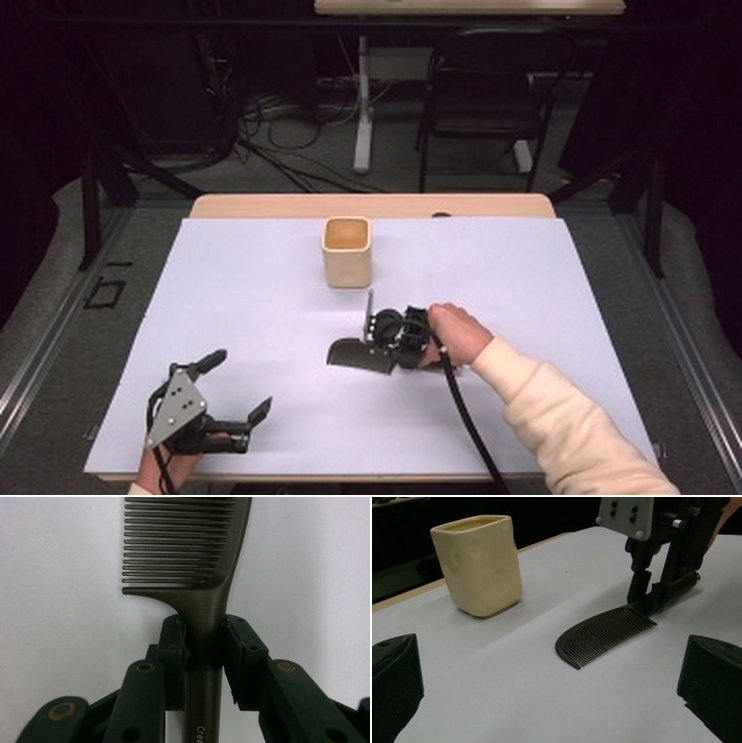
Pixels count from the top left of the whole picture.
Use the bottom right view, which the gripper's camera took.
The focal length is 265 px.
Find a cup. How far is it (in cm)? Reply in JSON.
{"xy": [479, 565], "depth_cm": 30.6}
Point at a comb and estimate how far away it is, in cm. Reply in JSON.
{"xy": [602, 635], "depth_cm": 27.9}
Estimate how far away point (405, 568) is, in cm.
163.3
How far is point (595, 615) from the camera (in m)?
0.31
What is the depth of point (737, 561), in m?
0.41
